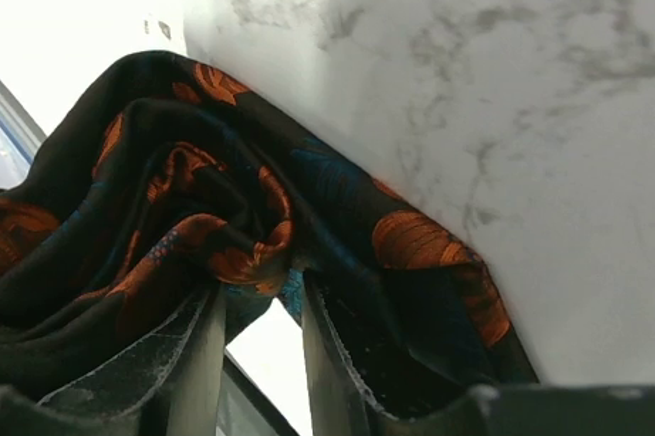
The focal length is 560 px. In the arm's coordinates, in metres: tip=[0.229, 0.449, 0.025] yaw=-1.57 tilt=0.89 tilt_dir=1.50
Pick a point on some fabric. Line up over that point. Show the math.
Fabric: pixel (174, 185)
Where the gripper would land: (263, 286)
Offset right in the picture ≈ -0.021 m
Offset up in the picture ≈ 0.029 m
Picture right, in the arm's axes = (cos(yaw), sin(yaw)) = (cos(-1.57), sin(-1.57)) = (0.001, -1.000)
Picture up, in the arm's axes = (-sin(yaw), cos(yaw)) = (1.000, 0.001)
Move = offset right × picture right + offset up × picture up = -0.021 × (0.001, -1.000) + 0.029 × (1.000, 0.001) = (0.029, 0.021) m
Target = tip + move = (0.229, 0.449) + (0.029, 0.021) = (0.258, 0.470) m
Length of the move = √(0.029² + 0.021²) = 0.036 m
Already lined up (within 0.02 m)? 0.036 ≥ 0.02, so no
